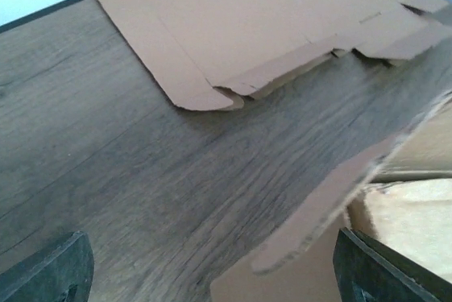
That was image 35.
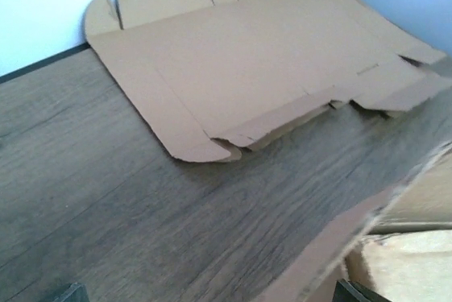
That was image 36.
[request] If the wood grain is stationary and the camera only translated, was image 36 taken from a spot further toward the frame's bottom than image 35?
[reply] No.
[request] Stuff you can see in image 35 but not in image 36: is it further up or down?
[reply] Down.
